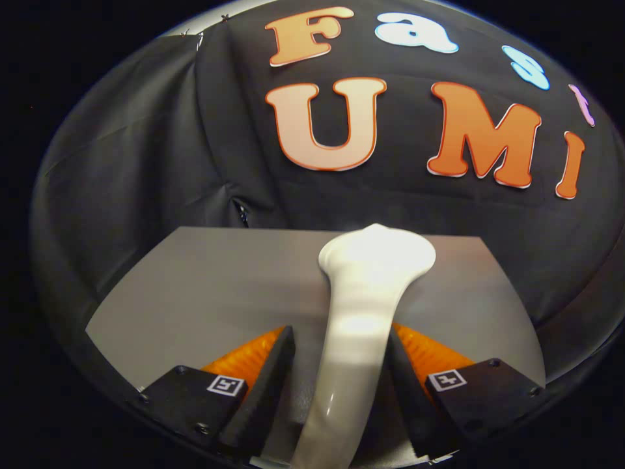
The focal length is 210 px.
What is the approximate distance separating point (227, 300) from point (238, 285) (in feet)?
0.07

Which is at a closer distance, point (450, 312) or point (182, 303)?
point (450, 312)

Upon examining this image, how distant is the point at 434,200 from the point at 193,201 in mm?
782

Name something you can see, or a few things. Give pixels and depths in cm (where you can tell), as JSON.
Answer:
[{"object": "white steamer", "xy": [363, 306]}, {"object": "black cloth wall", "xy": [129, 170]}, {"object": "grey table", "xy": [208, 287], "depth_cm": 18.0}]

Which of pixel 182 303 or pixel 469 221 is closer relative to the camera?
pixel 182 303

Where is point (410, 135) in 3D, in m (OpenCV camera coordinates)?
(0.249, -0.307, 0.464)

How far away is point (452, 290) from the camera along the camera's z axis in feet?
0.50

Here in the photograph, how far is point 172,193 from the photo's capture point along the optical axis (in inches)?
23.01

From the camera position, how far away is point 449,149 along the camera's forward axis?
0.44m

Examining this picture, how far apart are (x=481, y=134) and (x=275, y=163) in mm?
637

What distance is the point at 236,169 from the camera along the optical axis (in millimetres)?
707

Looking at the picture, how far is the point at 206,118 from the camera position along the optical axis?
59.1 cm

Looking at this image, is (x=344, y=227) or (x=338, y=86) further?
(x=344, y=227)

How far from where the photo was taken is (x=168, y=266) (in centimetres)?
21.6

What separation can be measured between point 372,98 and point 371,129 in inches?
4.14

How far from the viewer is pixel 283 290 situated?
0.17 metres

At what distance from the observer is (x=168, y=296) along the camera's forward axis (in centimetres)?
17.1

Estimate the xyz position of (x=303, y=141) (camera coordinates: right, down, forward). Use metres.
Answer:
(-0.034, -0.317, 0.581)
